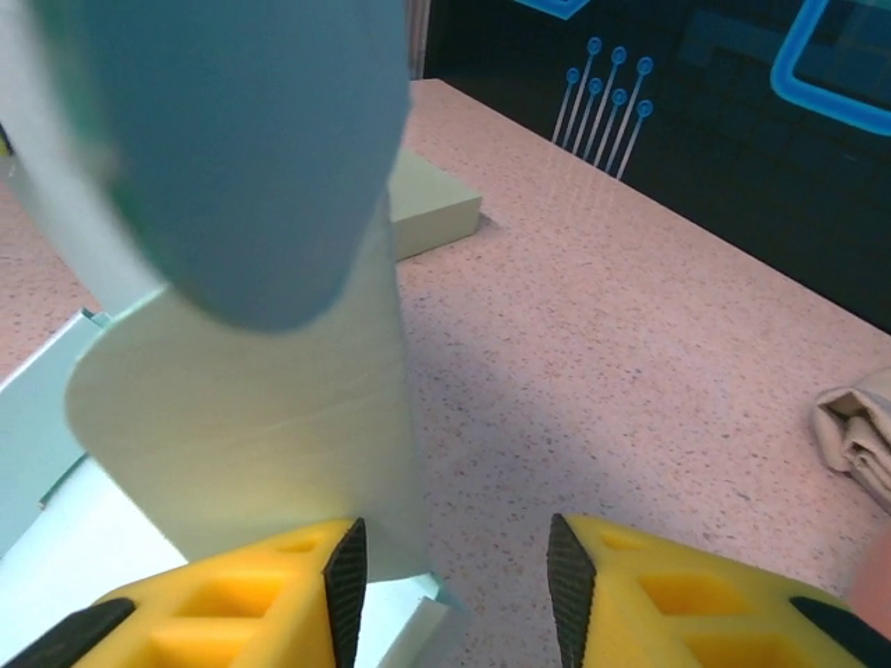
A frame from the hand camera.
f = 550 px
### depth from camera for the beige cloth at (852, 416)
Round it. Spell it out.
thirty-three centimetres

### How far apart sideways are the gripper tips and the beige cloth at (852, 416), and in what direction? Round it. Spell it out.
right by twenty-five centimetres

